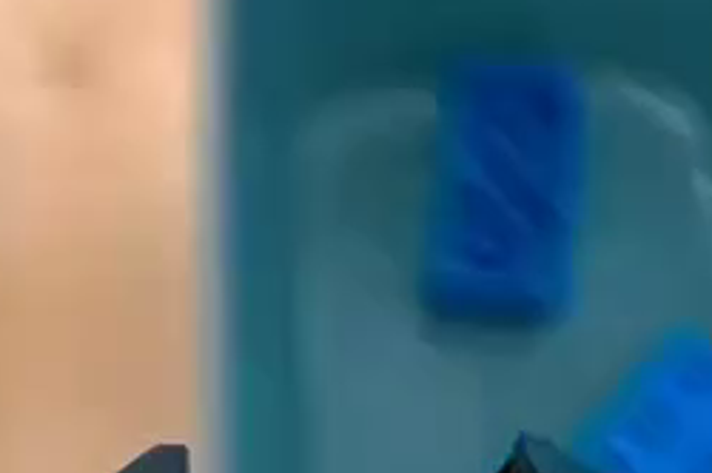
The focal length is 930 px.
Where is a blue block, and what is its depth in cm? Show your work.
Location: (511, 146)
Opposite edges: (435, 185), (580, 197)
Apparent span = √((580 − 435)² + (197 − 185)²) = 145 px
Physical span ≈ 3.5 cm
Depth = focal length × physical span ÷ apparent span = 930 × 3.5 ÷ 145 = 22.4 cm
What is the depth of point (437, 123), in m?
0.26
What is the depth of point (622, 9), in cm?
23.2
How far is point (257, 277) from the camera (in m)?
0.20
